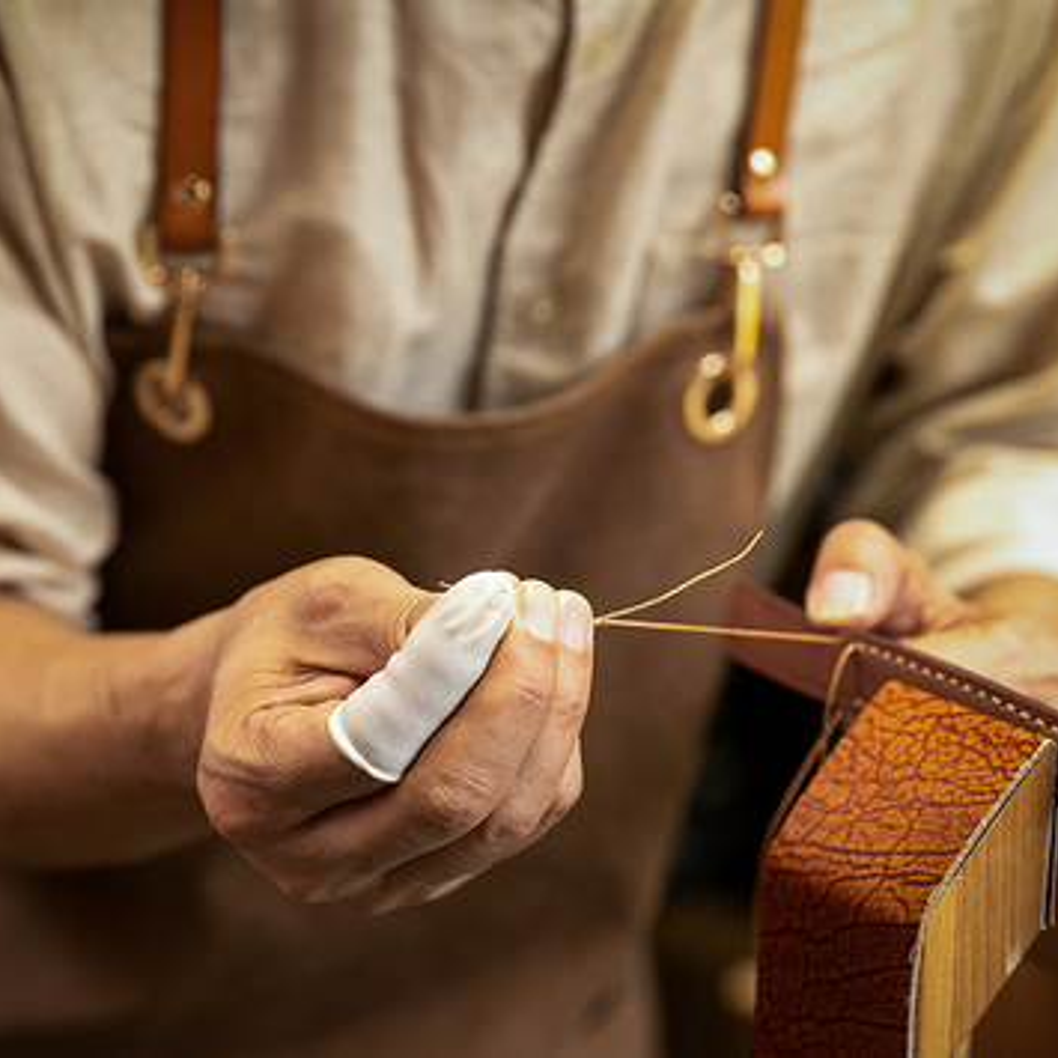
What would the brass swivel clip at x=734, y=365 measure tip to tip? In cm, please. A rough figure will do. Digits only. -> 6
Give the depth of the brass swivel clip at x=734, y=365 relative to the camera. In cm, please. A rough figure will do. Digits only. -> 55
